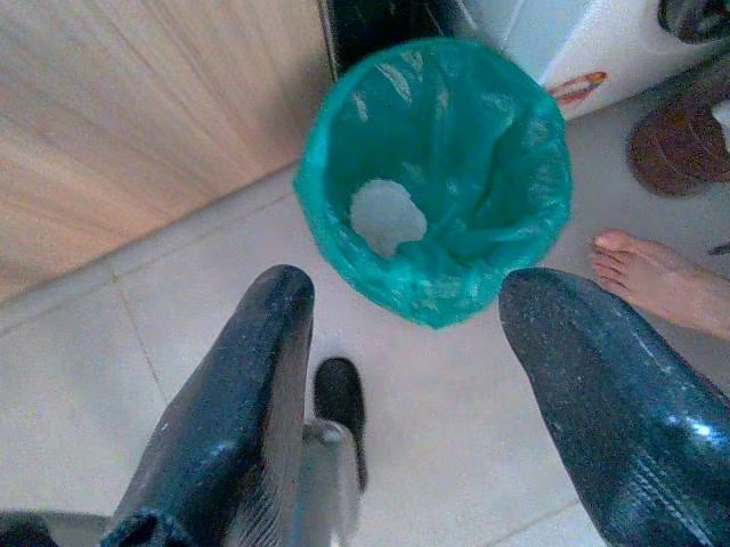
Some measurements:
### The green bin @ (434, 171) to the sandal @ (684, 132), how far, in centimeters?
32.1 centimeters

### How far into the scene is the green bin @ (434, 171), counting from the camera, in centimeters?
60.6 centimeters

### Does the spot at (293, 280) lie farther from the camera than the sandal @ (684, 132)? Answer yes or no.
No

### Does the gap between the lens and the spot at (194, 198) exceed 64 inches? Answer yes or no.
No

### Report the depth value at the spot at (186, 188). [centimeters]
61.9 centimeters

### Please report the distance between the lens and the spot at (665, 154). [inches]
24.4 inches

